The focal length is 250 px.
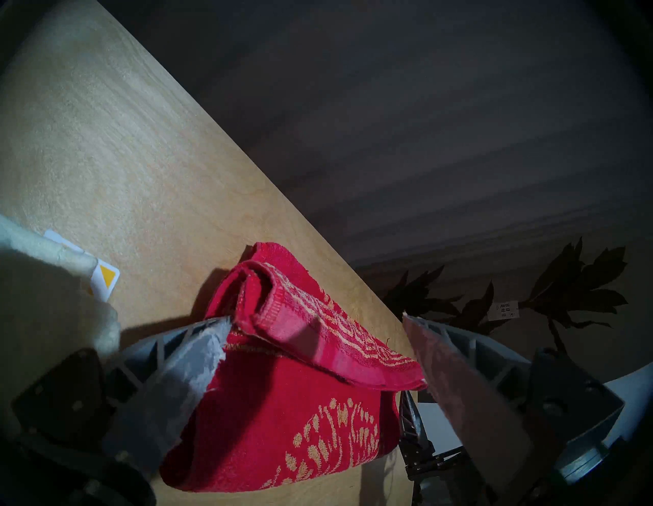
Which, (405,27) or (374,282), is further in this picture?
(374,282)

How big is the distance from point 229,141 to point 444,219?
0.925 meters

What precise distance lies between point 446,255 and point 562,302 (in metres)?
0.510

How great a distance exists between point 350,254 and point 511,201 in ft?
2.290

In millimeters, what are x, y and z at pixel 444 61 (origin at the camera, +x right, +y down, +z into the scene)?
(297, -461, 522)

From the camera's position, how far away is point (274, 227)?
22.7cm

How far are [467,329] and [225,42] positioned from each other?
4.287 feet

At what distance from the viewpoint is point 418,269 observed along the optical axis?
4.049ft

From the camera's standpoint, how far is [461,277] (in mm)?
1245

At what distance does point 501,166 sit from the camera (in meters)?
0.717

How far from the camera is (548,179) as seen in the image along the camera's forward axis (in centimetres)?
71.1

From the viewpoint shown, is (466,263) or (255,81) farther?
(466,263)

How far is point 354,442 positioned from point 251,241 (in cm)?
21.6

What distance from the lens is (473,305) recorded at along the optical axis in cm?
93.8

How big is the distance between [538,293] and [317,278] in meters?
1.064

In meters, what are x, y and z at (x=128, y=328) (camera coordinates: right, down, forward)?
(-0.099, 0.039, 0.113)

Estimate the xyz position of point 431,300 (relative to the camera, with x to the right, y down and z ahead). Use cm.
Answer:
(49.7, 22.0, 109.9)

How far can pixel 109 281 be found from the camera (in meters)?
0.103

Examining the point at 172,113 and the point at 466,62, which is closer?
the point at 172,113

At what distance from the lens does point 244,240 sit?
0.193m

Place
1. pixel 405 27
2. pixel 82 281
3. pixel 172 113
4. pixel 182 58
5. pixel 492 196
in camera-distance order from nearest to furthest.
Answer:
1. pixel 82 281
2. pixel 172 113
3. pixel 405 27
4. pixel 182 58
5. pixel 492 196

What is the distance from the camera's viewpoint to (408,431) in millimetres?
261

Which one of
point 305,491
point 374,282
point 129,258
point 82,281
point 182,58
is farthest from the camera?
point 374,282
